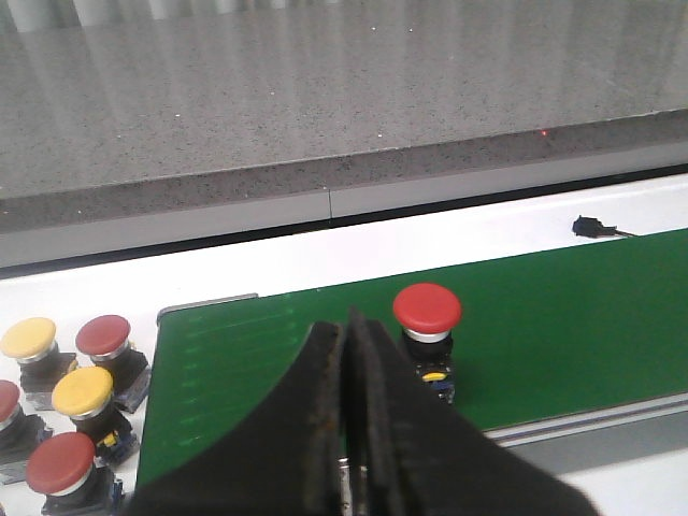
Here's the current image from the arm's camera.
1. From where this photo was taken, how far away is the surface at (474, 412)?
13.0 inches
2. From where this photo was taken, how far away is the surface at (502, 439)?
12.8 inches
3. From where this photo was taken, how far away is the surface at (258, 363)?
14.6 inches
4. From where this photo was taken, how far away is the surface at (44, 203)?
20.7 inches
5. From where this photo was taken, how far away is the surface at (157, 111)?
26.1 inches
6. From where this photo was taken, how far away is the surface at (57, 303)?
21.0 inches
